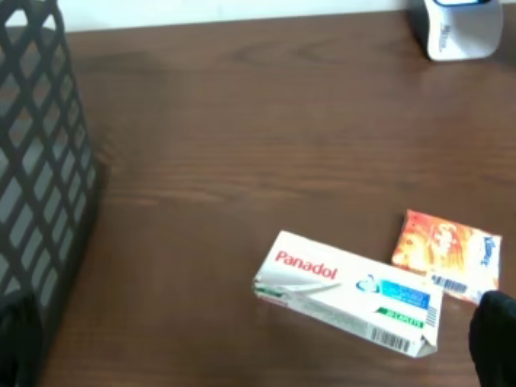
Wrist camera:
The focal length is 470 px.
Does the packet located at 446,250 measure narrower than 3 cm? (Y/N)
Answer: N
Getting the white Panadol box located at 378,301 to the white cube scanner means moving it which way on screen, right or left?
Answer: Right
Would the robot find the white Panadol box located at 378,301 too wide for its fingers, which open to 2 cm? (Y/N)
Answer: Y
